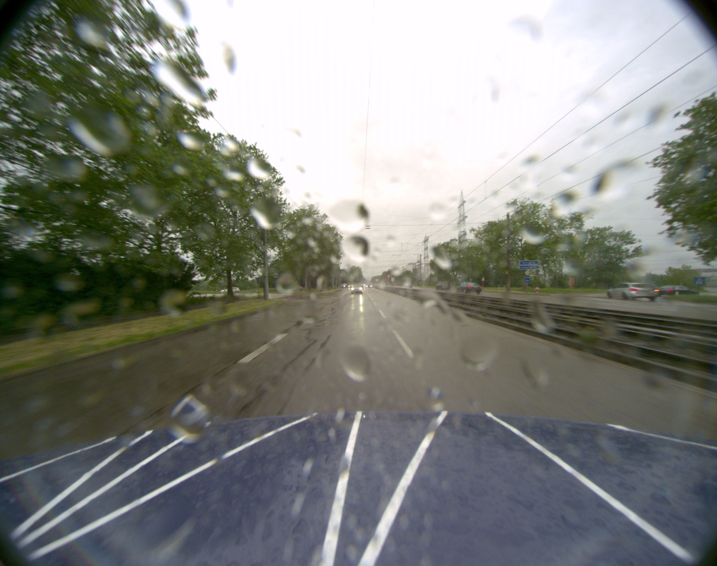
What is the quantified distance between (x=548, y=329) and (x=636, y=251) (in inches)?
2891

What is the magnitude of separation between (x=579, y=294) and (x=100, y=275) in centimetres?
4525

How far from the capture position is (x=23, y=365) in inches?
216

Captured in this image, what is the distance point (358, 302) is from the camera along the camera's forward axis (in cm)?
2163

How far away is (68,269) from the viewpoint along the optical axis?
41.6 ft

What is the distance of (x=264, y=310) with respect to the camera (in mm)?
16312

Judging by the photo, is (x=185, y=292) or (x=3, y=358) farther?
(x=185, y=292)

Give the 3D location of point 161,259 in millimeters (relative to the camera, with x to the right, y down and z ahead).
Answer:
(-12517, -1669, 15879)

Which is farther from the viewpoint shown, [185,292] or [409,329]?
[185,292]

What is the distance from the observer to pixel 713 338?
7.03 meters

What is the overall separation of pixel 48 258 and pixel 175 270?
9579 millimetres

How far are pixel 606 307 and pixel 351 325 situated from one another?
1581cm

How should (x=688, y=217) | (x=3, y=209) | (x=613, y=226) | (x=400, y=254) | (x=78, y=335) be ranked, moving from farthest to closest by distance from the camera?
(x=613, y=226) → (x=400, y=254) → (x=688, y=217) → (x=3, y=209) → (x=78, y=335)

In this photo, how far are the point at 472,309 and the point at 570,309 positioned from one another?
4.65m

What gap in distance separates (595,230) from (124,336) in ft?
268

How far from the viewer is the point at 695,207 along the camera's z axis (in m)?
19.0

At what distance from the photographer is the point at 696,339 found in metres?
6.35

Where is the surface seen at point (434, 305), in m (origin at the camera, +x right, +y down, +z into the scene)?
(4.71, 1.22, 15.86)

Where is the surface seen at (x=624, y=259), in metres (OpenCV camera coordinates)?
(62.93, -6.14, 59.96)

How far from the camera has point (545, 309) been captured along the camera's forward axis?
13.7 m

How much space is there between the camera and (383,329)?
9.07 metres

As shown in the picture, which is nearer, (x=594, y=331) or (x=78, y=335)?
(x=594, y=331)

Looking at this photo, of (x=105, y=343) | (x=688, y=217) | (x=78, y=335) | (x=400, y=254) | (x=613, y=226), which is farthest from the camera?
(x=613, y=226)
